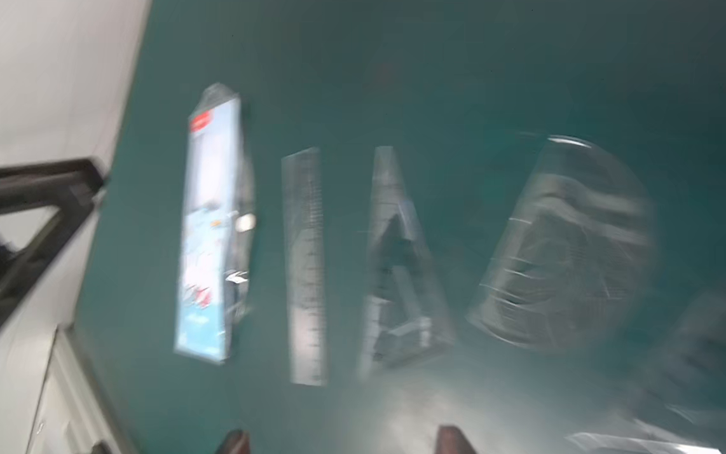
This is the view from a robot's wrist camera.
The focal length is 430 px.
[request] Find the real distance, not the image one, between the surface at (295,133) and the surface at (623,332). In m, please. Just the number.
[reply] 0.246
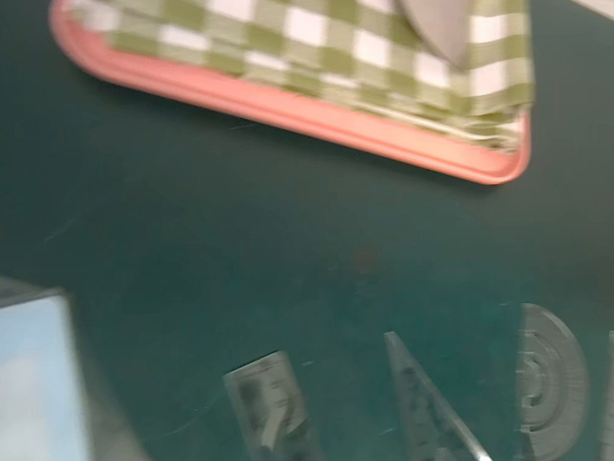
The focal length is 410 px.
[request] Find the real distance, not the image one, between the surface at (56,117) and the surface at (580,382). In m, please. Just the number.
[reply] 0.361
